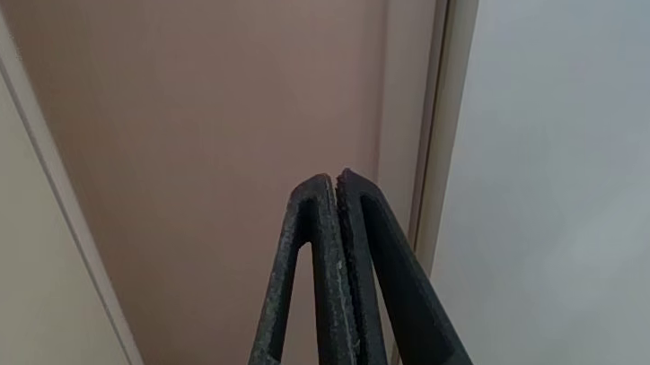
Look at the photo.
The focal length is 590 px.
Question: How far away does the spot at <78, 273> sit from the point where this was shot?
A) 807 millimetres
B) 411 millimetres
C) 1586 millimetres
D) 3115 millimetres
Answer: B

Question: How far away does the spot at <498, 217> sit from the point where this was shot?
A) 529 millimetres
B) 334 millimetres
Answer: A

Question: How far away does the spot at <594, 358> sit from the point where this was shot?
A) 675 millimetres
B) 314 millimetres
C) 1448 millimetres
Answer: A

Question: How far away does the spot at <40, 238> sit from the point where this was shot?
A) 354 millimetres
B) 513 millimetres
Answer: A

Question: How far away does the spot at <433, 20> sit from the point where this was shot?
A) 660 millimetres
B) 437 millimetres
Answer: B

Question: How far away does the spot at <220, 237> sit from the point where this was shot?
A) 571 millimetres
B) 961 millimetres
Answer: A

